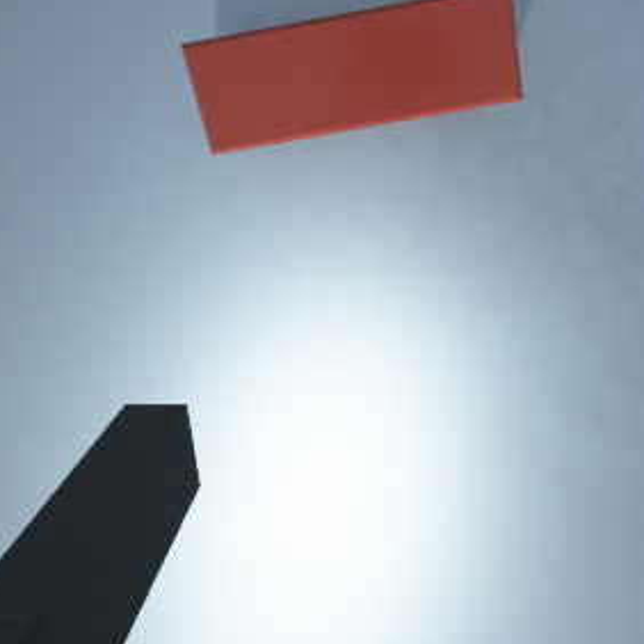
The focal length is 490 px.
Question: When you look at this photo, can you tell me which of the two, the spot at pixel (147,286) or the block at (357,69), is positioned farther away from the camera that took it? Return JSON.
Answer: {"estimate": "spot at pixel (147,286)"}

Question: When you look at this photo, can you tell me which of the two, the spot at pixel (245,494) or the spot at pixel (304,181), is positioned farther away from the camera that took it? Return JSON.
Answer: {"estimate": "spot at pixel (245,494)"}

Question: When you look at this photo, can you tell me which of the two, the spot at pixel (204,99) or the spot at pixel (259,183), is positioned farther away from the camera that took it? Return JSON.
Answer: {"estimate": "spot at pixel (259,183)"}

Question: When you look at this photo, can you tell me which of the two, the spot at pixel (558,163) or the spot at pixel (624,480), is positioned farther away from the camera that took it? Return JSON.
Answer: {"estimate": "spot at pixel (624,480)"}

